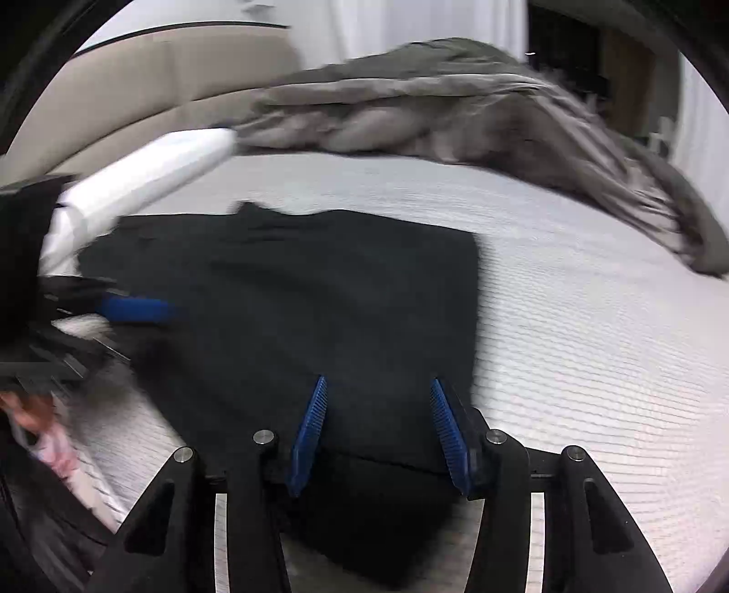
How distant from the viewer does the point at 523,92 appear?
0.37 metres

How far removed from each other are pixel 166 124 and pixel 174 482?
4.501 feet

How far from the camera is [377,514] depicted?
9.4 centimetres

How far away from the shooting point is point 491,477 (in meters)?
0.06

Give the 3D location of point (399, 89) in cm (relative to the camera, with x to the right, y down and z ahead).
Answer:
(5.6, -46.0, 44.9)

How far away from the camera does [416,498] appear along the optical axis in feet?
0.32

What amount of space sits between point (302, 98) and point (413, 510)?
0.74m

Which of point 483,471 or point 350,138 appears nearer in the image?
point 483,471

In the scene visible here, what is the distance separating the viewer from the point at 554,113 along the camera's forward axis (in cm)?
36.2

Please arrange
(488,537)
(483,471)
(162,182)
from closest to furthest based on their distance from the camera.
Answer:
1. (488,537)
2. (483,471)
3. (162,182)

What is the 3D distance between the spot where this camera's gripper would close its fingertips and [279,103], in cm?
72.3

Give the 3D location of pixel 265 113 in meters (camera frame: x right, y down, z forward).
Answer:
(-0.284, -0.519, 0.564)

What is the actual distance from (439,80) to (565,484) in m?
0.65

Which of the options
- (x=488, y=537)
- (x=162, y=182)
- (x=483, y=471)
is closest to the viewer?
(x=488, y=537)

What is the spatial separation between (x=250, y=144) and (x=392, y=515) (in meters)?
0.85

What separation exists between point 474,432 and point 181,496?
0.08 meters

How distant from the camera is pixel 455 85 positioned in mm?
413

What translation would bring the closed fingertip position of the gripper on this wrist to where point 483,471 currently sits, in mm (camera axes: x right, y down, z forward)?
(29, 7, -67)

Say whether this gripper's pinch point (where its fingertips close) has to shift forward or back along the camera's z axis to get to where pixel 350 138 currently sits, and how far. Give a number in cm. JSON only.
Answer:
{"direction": "forward", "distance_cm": 43.4}

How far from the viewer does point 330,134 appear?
0.57 meters

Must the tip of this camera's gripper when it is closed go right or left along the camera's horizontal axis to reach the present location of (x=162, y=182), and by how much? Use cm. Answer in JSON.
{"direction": "left", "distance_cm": 52.1}

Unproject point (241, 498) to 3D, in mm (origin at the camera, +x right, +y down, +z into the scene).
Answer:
(-29, 42, 47)

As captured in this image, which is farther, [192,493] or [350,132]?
[350,132]

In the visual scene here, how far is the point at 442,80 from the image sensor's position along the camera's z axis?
41.9cm

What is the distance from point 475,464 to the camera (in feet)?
0.21

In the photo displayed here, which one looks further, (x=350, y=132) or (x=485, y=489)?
(x=350, y=132)

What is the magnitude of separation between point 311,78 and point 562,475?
76.3 centimetres
